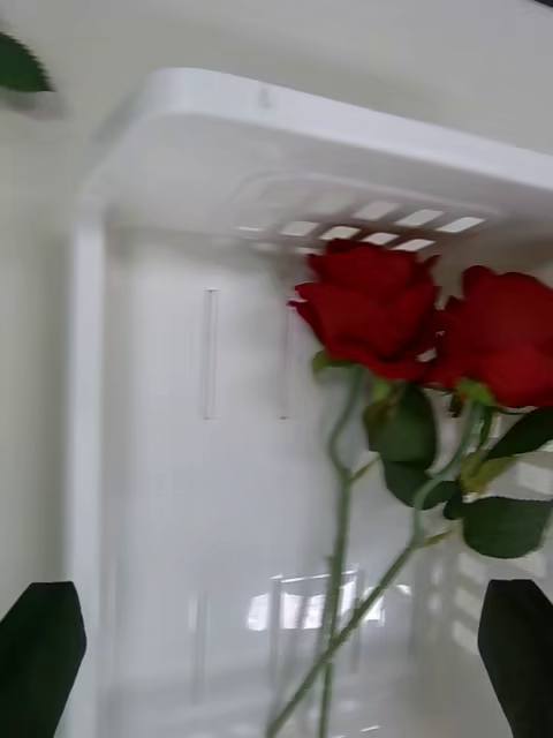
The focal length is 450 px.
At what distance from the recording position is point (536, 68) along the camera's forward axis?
0.33m

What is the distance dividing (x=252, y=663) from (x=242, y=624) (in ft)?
0.09

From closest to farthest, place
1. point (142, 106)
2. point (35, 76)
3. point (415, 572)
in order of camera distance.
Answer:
point (142, 106) → point (35, 76) → point (415, 572)

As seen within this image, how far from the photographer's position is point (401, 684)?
31.1cm

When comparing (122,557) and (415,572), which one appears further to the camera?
(415,572)

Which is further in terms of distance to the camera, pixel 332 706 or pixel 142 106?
pixel 332 706

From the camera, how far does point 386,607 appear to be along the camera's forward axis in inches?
12.13

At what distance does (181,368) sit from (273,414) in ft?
0.21

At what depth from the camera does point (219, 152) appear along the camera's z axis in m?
0.17

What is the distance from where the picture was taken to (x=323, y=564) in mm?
298

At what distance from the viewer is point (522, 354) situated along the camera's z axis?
0.21 m

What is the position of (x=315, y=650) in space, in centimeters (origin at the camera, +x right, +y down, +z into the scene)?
(3.0, 18.6, 29.8)

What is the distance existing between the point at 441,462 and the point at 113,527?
0.22 metres

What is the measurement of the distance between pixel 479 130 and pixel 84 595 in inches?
14.84

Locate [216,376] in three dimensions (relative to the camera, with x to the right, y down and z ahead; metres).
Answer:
(-0.032, 0.003, 0.269)

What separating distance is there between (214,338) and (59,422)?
98 mm

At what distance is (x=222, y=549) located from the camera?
279 millimetres

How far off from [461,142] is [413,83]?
0.528ft

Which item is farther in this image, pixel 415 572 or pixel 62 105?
pixel 415 572

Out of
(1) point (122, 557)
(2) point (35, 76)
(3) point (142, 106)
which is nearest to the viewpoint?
(3) point (142, 106)

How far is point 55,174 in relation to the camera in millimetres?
237

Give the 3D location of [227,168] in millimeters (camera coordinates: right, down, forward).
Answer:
(-18, -82, 184)

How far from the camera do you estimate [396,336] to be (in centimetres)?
24.7
